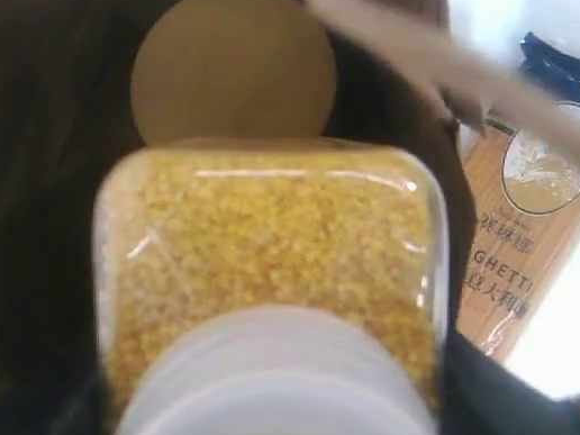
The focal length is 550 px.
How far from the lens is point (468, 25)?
39.0 cm

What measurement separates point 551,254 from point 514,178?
5.2cm

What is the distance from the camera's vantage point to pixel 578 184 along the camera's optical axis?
1.148ft

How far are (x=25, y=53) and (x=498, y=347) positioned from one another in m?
0.312

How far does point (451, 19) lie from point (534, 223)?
15.2cm

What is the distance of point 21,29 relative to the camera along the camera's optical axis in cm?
21.6

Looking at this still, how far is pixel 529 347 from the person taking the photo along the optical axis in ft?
1.222

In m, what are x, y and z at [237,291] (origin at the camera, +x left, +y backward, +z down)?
(0.008, -0.081, 0.011)

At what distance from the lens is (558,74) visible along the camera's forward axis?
363 millimetres

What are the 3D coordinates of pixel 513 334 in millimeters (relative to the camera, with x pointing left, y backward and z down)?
(-138, -359, 72)

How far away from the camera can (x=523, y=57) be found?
375mm

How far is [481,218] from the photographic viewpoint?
35.7cm

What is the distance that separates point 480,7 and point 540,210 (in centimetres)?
14.9

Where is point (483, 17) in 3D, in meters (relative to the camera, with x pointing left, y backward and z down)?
(-0.135, -0.389, -0.140)

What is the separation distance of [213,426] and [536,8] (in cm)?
40.2

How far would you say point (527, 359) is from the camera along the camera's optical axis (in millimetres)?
372

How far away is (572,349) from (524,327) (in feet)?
0.122

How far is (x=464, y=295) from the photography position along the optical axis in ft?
1.167
